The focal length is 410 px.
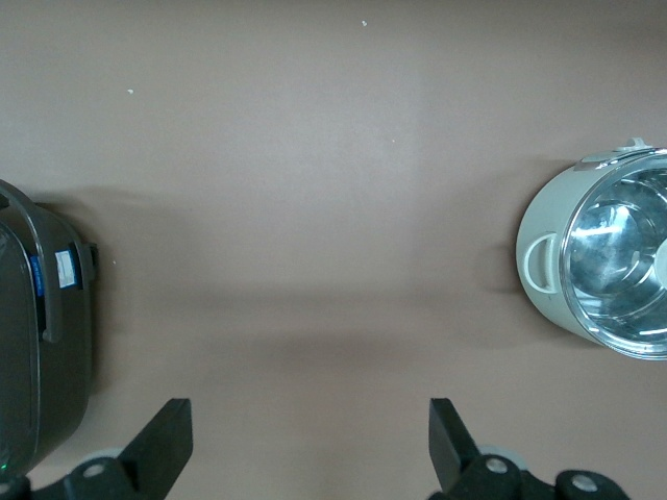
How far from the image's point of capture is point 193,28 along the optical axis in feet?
1.804

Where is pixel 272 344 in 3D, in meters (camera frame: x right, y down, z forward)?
(-0.095, 0.133, 0.599)

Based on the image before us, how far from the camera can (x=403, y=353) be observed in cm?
60.0

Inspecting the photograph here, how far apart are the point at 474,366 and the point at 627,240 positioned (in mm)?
276

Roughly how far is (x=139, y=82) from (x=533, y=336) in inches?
26.54

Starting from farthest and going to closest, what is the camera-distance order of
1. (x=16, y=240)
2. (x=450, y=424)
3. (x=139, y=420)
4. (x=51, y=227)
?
(x=139, y=420) → (x=51, y=227) → (x=16, y=240) → (x=450, y=424)

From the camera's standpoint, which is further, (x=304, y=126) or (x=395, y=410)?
(x=395, y=410)

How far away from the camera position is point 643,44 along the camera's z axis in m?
0.553

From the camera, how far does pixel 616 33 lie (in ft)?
1.809

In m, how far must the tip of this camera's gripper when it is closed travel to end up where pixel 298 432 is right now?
0.498

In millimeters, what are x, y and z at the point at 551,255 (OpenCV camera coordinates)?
(252, 1, 471)

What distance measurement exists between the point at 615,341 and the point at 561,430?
8.94 inches

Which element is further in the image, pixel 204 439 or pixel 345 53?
pixel 204 439

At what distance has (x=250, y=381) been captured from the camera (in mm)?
605

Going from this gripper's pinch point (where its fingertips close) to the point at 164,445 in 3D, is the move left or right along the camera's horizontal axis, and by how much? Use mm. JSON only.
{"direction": "left", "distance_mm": 44}

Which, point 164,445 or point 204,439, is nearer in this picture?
point 164,445

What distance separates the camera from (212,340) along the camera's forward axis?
59.8cm

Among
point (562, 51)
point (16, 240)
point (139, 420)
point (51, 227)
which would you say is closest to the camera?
point (16, 240)

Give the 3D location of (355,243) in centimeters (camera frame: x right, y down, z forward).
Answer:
(2.7, -1.6, 58.3)

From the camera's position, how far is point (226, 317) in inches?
23.41

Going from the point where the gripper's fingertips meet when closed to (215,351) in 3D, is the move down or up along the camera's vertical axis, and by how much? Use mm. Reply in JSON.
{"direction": "down", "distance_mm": 82}

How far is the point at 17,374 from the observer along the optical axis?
0.451 meters

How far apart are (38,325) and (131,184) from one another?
0.222 meters

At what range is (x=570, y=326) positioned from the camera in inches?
19.61

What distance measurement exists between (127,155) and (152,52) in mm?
146

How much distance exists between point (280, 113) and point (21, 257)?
35.7cm

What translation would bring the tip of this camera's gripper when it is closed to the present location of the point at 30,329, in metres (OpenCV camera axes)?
(-0.331, 0.022, 0.282)
